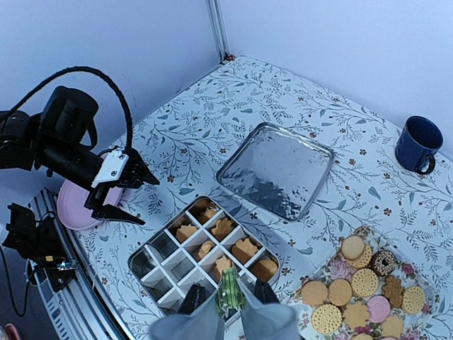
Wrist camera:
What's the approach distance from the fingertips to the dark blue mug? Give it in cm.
approx. 27.1 cm

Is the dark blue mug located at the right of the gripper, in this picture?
yes

